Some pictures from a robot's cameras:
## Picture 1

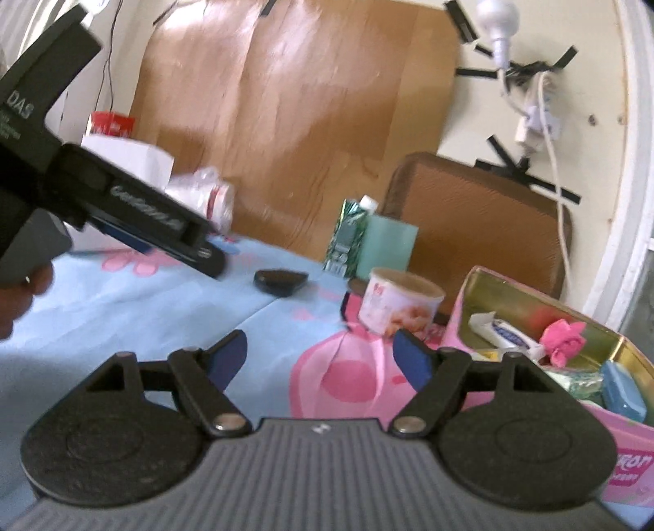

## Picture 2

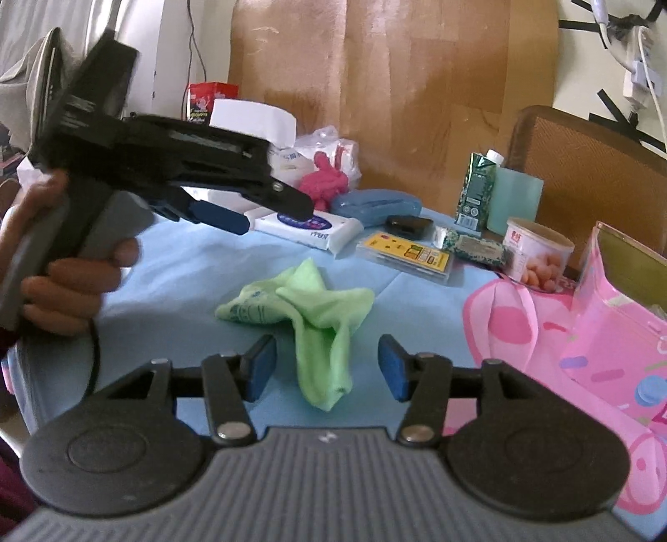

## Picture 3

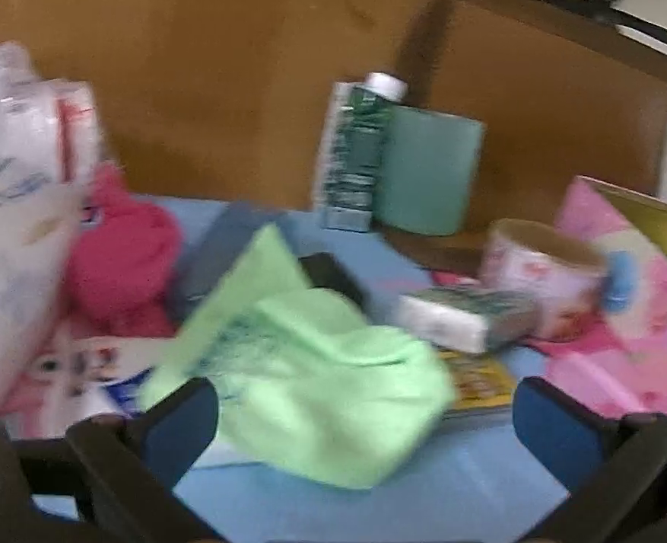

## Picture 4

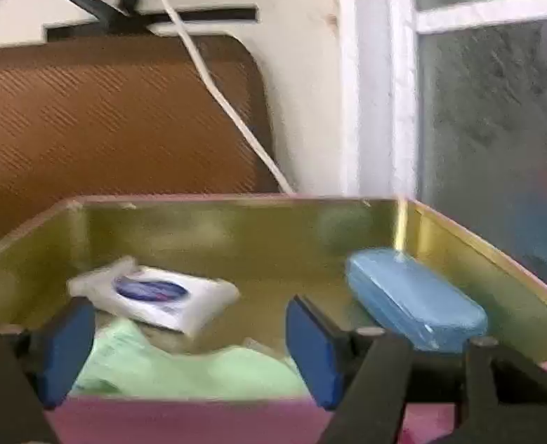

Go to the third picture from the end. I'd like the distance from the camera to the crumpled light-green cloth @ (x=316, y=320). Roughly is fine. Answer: 0.14 m
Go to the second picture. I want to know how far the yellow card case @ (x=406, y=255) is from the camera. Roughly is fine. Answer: 0.25 m
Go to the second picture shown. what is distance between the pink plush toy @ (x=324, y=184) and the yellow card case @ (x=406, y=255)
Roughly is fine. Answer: 0.13 m
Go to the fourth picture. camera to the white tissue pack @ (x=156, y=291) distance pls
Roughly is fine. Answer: 0.34 m
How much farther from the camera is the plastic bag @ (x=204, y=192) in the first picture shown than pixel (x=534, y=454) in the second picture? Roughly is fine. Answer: 0.40 m
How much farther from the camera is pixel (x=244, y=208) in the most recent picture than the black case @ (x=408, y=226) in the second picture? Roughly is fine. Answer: 0.10 m
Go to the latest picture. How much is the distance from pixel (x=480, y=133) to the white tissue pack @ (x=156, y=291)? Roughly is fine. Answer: 0.32 m
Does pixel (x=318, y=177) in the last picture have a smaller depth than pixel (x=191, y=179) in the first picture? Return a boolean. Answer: False
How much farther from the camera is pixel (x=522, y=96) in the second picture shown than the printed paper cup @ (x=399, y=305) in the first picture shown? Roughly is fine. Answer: 0.08 m
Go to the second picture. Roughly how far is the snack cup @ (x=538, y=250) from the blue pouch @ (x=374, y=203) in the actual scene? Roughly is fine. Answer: 0.18 m
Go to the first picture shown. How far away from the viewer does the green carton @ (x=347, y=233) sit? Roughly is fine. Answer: 0.43 m
